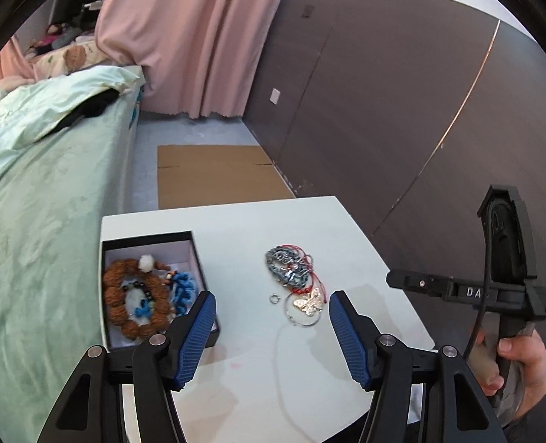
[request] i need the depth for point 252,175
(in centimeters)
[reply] 123.8 cm
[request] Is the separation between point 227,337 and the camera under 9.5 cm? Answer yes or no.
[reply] No
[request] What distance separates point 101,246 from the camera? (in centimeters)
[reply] 18.6 cm
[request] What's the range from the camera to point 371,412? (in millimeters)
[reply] 44 mm
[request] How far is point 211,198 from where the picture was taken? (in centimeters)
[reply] 102.1 cm
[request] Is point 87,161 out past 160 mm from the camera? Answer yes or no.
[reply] Yes
